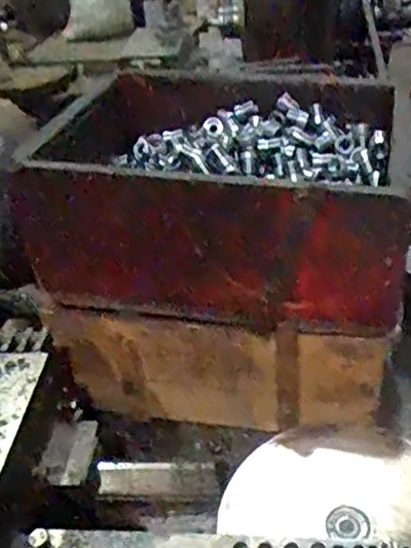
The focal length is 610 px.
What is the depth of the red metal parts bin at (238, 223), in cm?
62.7
